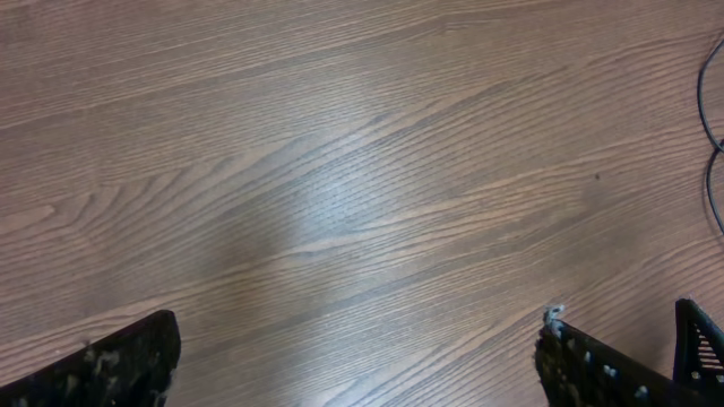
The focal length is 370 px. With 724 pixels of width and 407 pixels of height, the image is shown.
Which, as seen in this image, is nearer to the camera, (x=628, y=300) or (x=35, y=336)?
(x=35, y=336)

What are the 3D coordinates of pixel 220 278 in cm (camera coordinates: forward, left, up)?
(40.0, 15.6, -8.1)

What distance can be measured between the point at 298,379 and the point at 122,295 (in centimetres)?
20.7

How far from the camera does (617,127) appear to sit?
499 mm

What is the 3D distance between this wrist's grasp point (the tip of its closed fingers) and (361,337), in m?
0.348

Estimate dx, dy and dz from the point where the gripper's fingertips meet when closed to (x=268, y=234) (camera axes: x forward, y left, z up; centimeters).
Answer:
(31.7, 10.5, 0.0)

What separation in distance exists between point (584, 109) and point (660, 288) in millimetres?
265

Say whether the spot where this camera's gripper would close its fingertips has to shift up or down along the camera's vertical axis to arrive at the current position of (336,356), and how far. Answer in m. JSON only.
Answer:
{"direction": "down", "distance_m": 0.140}

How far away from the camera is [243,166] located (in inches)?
16.23

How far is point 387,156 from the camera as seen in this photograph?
17.37 inches

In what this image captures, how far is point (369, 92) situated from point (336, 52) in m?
0.061

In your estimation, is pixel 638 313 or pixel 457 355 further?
pixel 638 313

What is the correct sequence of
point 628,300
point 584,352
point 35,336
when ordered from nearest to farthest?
point 584,352 → point 35,336 → point 628,300

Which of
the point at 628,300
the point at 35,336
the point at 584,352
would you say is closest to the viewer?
the point at 584,352

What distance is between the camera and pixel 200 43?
413 millimetres

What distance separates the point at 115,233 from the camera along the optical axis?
38.6cm

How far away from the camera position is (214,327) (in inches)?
15.60

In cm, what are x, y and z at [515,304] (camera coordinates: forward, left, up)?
(45.7, -19.0, -12.6)

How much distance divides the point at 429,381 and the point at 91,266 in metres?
0.394

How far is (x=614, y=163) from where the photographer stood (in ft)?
1.621

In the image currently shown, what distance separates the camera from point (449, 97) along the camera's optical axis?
0.459 m

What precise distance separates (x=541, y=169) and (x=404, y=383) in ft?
1.042

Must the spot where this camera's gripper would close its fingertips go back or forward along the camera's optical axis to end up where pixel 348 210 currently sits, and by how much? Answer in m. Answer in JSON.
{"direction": "forward", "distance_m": 0.334}

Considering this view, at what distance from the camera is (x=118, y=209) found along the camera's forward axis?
38.7cm

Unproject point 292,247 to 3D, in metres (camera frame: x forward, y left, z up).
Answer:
(0.416, 0.080, -0.048)

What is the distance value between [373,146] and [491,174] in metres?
0.154

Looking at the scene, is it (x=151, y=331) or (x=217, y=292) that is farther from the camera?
(x=217, y=292)
